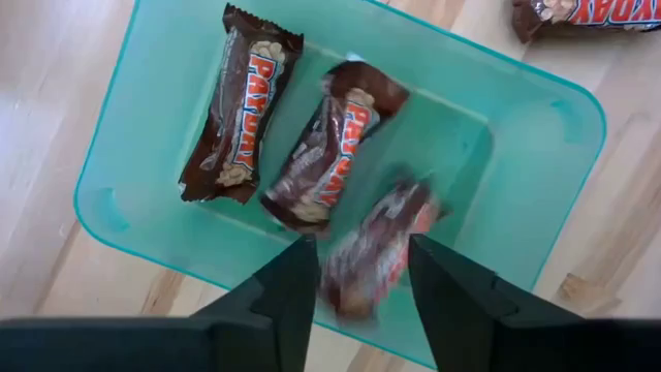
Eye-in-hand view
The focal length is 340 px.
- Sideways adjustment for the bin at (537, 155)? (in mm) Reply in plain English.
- The left/right displacement of the bin at (537, 155) relative to the tool tip is 112 mm to the right.
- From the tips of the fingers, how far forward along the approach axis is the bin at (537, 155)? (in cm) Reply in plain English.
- The remaining forward travel before the fingers are even with the bin at (537, 155) is 9.9 cm.
